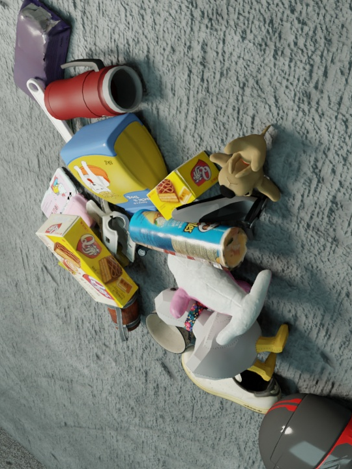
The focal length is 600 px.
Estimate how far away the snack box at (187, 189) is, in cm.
104.4
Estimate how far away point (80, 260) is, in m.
1.26
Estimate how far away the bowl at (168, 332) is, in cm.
135.2
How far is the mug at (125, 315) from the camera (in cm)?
142.1
